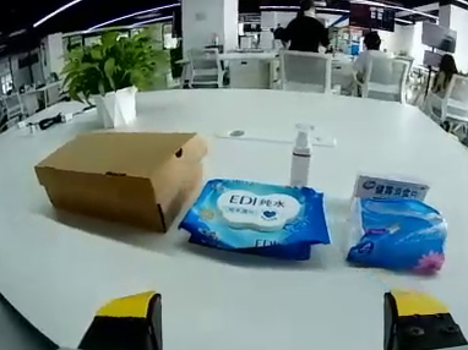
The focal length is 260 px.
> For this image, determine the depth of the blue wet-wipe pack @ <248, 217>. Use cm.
32.1 centimeters
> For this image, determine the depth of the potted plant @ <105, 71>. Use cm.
57.0 centimeters
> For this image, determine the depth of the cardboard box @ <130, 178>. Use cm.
29.7 centimeters
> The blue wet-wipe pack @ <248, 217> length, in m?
0.178 meters
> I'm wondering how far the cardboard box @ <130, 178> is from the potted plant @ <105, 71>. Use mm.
504 millimeters
